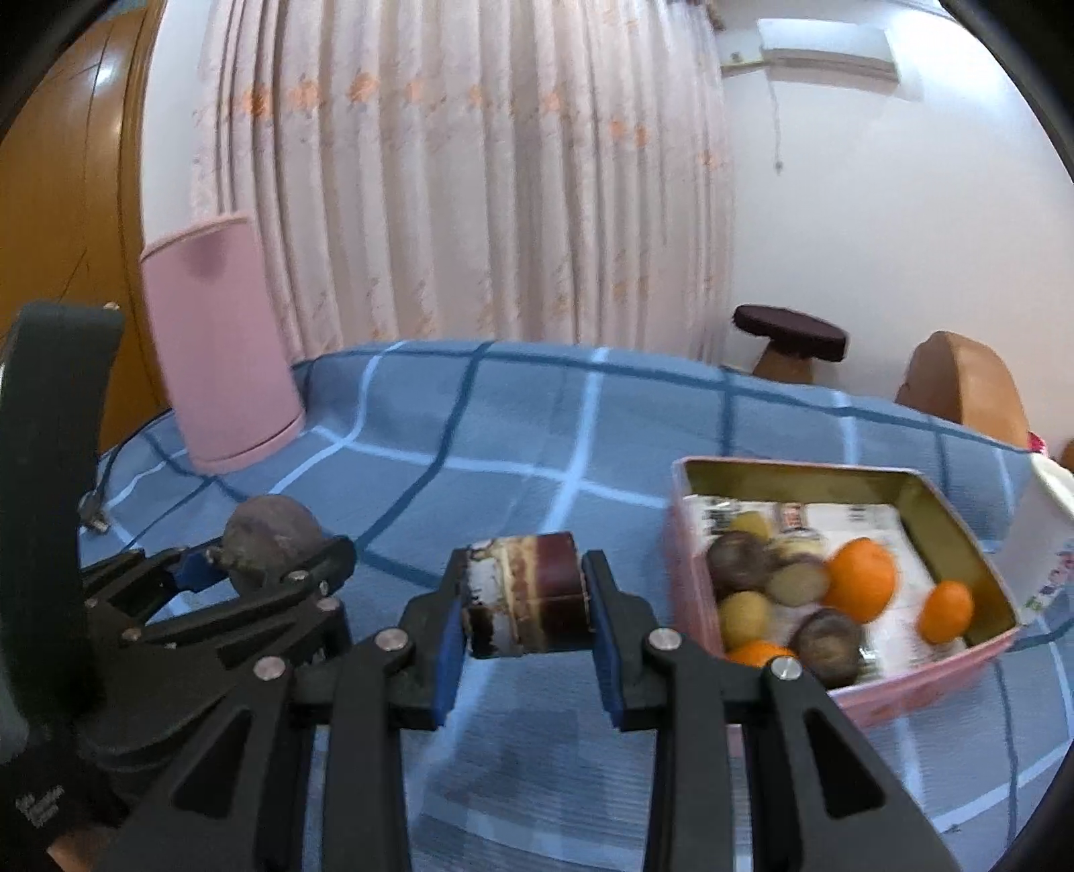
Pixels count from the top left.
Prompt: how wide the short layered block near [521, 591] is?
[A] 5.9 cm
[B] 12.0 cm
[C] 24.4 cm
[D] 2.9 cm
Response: D

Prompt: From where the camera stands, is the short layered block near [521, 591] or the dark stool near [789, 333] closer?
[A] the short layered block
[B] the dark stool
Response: A

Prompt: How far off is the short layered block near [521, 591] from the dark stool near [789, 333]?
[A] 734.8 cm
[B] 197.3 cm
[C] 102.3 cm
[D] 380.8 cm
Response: B

